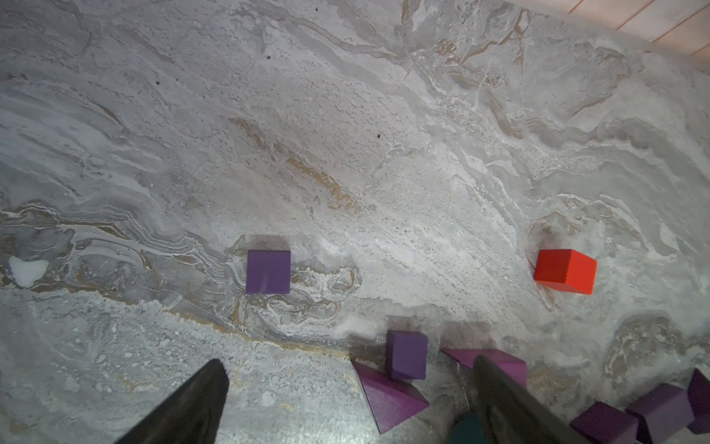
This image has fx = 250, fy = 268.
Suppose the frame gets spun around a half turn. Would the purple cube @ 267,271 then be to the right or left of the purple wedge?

right

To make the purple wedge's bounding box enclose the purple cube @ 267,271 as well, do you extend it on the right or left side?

left

